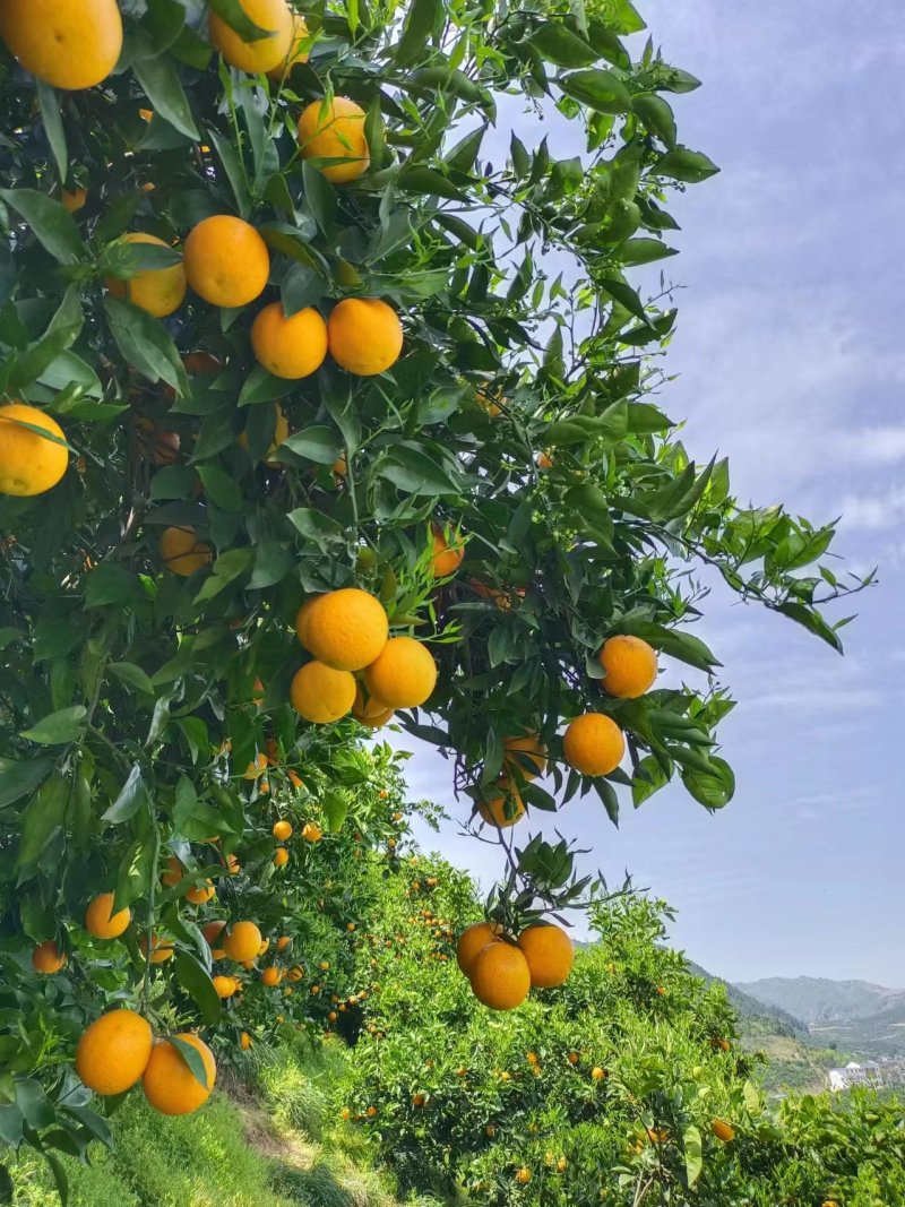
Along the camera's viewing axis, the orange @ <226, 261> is 109 centimeters out.
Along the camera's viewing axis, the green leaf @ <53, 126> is 101 centimeters out.
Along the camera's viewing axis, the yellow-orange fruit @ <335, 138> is 116 centimeters out.
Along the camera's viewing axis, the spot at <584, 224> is 146 centimeters out.
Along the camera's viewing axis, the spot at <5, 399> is 103 centimeters out.
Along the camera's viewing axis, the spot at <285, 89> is 119 centimeters out.
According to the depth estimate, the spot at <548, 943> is 153 centimeters from the camera.
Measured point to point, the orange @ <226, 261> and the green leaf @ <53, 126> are 17 centimeters apart.
